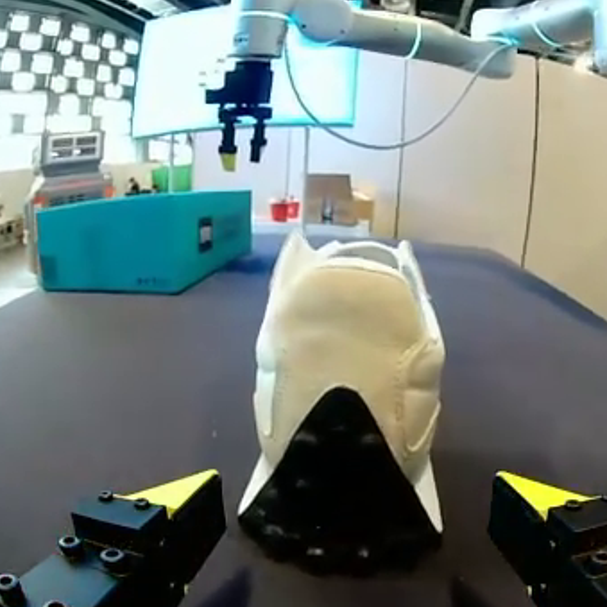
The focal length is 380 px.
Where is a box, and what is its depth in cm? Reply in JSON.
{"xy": [145, 244], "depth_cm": 45.8}
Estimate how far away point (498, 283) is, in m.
0.667
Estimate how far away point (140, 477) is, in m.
0.174
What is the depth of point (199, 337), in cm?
35.9
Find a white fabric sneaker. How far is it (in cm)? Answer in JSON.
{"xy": [350, 316], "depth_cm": 11.9}
